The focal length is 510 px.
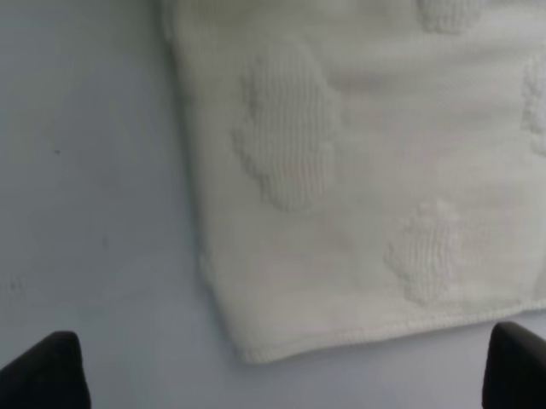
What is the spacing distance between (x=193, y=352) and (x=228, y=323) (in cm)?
2.1

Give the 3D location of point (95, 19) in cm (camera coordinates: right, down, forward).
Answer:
(-4.7, -5.1, 14.0)

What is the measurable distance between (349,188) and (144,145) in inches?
2.54

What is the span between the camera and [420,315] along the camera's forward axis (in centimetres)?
19.0

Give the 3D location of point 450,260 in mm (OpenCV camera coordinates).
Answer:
(62, 18, 181)

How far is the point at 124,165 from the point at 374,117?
7.7cm

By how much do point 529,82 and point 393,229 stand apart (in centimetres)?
6.1

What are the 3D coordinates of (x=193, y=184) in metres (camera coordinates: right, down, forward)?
(-0.025, -0.008, 0.161)

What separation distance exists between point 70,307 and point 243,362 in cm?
6.3

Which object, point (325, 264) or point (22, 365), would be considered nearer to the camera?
point (22, 365)

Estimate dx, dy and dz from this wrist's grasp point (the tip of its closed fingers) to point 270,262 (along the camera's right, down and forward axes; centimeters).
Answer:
(-0.5, -1.3, 4.8)

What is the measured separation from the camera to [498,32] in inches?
5.93

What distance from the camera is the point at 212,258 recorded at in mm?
168

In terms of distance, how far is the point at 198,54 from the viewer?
0.14 metres

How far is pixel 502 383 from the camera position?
0.361 feet

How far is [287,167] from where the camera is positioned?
0.16 metres

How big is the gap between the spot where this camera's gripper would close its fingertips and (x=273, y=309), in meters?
0.05

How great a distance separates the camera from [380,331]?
189mm

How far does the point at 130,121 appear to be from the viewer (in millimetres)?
152

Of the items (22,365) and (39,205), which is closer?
(22,365)

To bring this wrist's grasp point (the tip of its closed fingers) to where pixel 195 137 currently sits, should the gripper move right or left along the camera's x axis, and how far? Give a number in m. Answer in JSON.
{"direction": "left", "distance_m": 0.027}

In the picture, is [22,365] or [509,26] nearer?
[22,365]

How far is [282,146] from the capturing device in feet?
0.51

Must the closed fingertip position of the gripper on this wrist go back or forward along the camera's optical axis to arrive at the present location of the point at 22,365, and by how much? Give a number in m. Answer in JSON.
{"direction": "back", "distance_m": 0.024}
